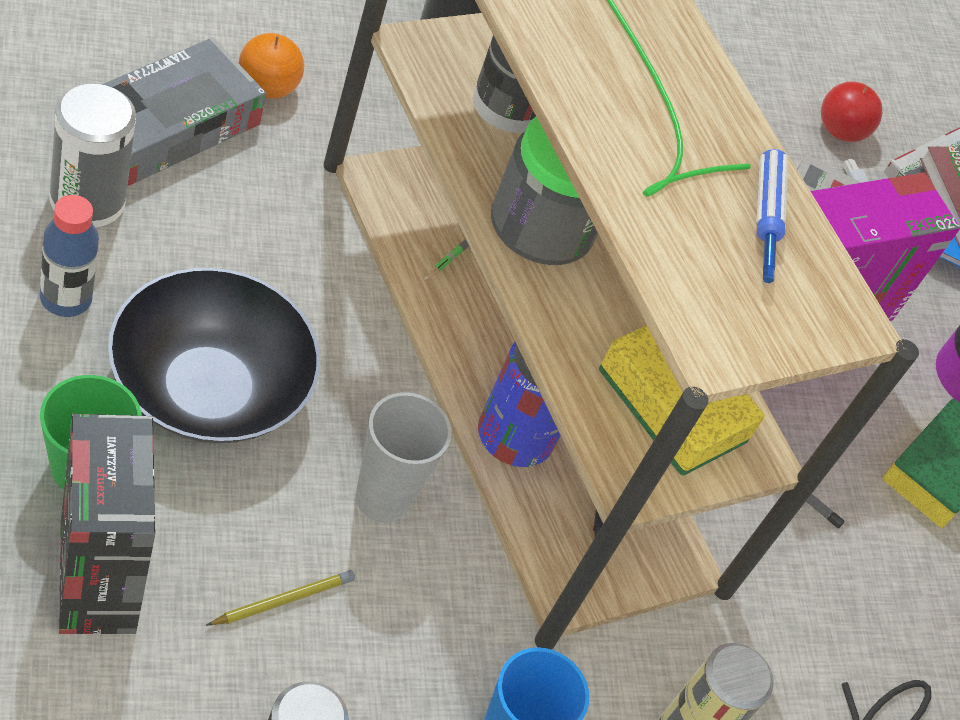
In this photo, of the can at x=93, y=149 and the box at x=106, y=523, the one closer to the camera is the box.
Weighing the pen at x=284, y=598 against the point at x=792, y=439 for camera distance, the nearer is the pen at x=284, y=598.
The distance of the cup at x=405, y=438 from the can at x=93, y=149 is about 36 centimetres.
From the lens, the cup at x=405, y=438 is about 141 centimetres away.
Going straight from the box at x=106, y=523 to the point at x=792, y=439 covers 67 centimetres.
